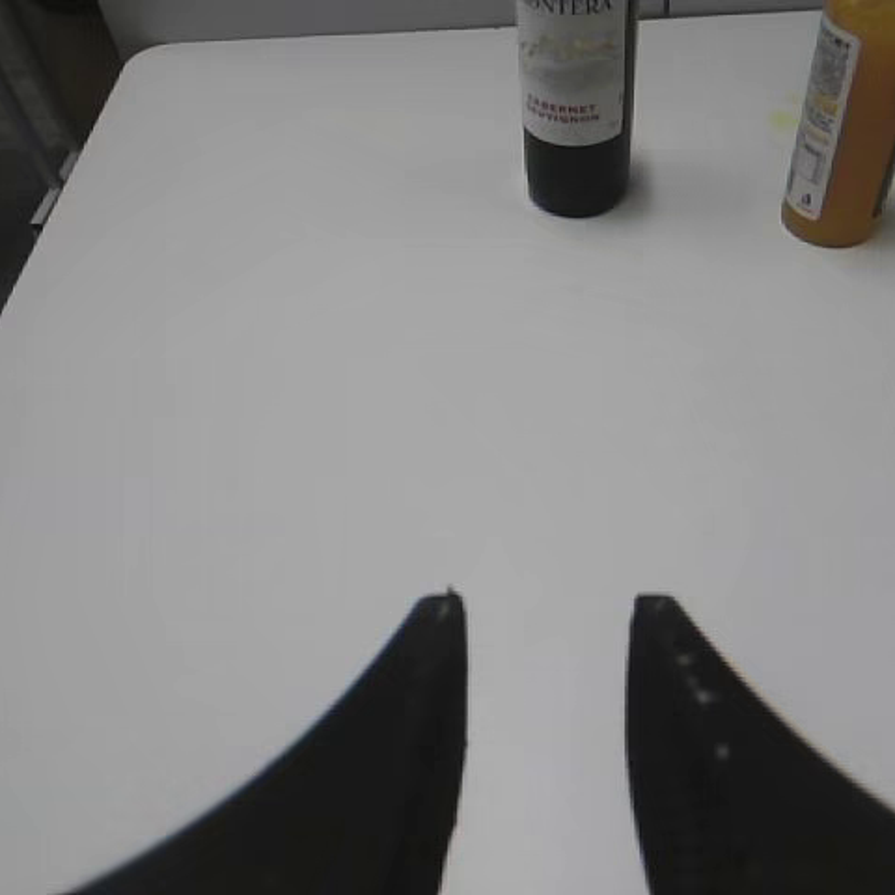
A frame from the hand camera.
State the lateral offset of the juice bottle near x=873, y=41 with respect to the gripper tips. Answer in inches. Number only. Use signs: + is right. 5.8
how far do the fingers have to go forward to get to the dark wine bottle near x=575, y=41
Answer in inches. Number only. 14.5
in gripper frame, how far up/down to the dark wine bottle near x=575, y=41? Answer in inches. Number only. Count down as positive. -3.5
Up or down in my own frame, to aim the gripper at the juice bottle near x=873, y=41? up
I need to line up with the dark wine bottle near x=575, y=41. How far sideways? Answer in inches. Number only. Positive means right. 0.7
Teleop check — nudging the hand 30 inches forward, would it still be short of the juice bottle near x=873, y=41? nope
